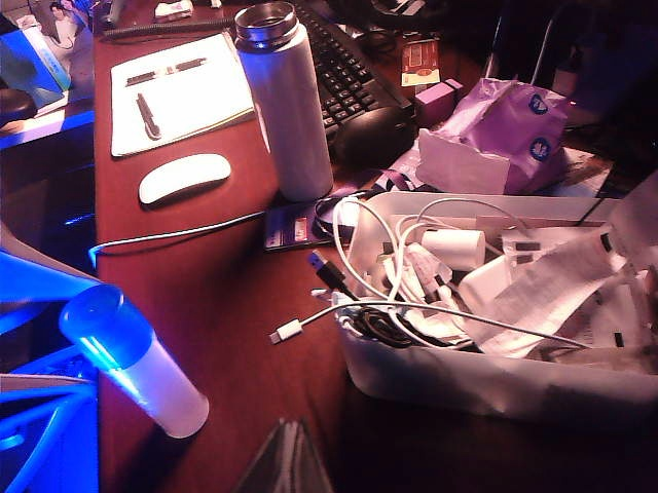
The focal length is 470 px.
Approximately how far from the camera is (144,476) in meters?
0.353

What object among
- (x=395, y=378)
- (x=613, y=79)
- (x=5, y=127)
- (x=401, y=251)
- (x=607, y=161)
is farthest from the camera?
(x=5, y=127)

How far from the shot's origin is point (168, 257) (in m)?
0.508

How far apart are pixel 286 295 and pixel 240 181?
196 mm

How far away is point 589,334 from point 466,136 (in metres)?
0.204

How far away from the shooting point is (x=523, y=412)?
0.329 meters

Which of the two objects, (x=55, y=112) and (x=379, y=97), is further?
(x=55, y=112)

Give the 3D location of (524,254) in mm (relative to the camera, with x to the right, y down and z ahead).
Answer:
(144, 7, 356)

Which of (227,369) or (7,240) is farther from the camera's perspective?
(227,369)

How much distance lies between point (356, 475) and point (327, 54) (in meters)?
0.574

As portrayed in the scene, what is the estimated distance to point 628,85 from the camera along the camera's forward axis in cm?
55.5

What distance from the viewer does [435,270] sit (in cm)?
37.2

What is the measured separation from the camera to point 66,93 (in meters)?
1.133

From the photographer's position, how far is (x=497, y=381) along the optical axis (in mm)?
306

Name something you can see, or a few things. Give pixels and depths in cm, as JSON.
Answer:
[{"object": "notebook", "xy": [180, 92], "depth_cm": 73.9}, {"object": "keyboard", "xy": [350, 77], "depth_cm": 64.0}, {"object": "white mouse", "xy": [183, 178], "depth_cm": 58.1}]

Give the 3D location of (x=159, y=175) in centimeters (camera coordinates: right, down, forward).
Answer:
(-22.1, -8.8, 59.2)

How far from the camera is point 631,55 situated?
0.587 m

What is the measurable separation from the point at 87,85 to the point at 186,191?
2.521 ft
